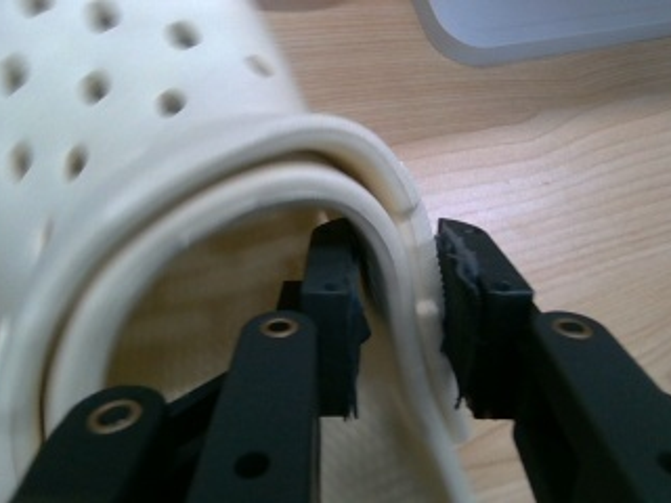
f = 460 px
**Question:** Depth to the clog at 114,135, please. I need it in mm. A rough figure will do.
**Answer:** 93 mm

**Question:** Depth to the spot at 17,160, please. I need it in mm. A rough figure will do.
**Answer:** 101 mm

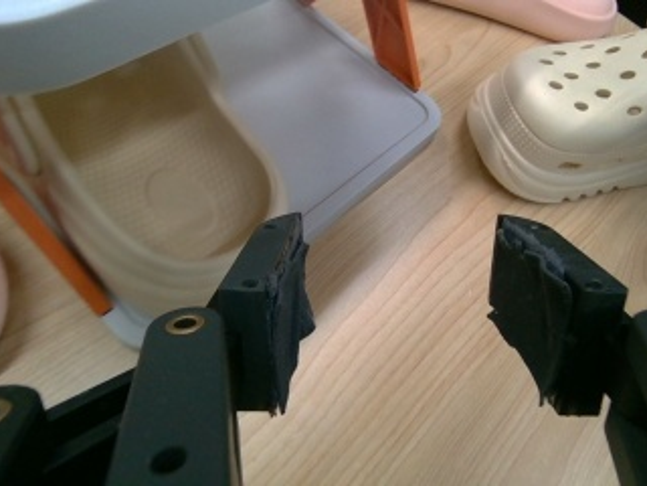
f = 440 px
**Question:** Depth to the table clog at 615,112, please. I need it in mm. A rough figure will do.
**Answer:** 243 mm

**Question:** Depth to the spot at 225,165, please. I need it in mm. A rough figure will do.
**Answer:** 208 mm

